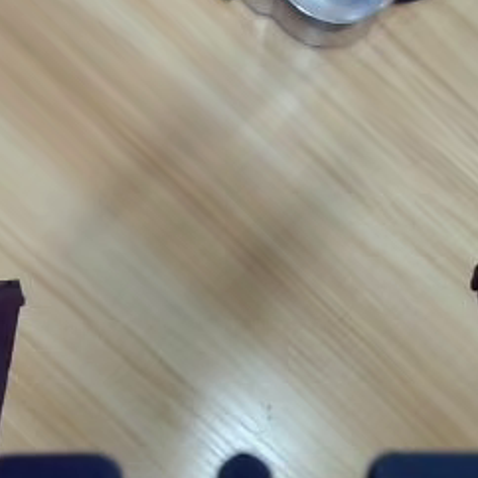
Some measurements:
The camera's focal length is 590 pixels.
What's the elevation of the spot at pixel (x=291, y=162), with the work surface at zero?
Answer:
Approximately 0.0 centimeters
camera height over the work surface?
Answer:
Approximately 30.9 centimeters
